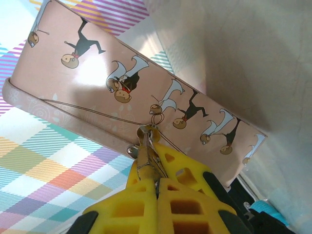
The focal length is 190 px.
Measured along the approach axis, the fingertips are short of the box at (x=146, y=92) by 0.081 m.
